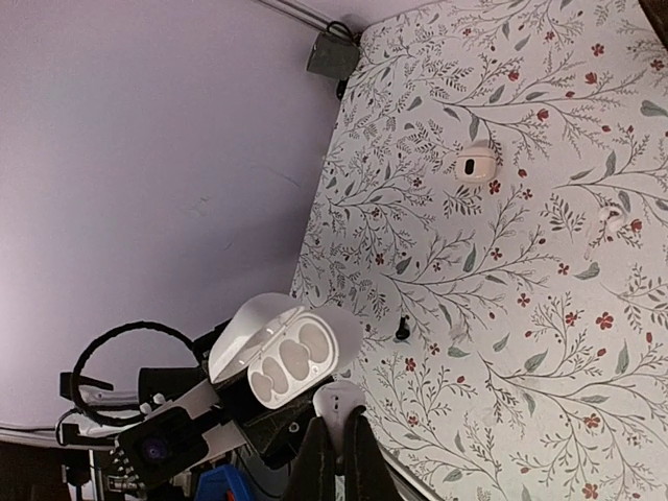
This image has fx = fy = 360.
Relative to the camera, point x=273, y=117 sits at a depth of 27.6 in.
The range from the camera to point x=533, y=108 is 13.8 in.
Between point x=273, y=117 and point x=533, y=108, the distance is 20.3 in.
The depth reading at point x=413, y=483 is 15.5 in.
